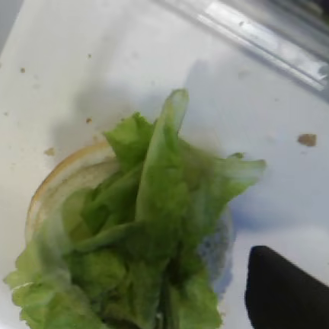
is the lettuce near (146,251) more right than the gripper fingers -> Yes.
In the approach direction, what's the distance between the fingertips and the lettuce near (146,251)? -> 0.5 in.
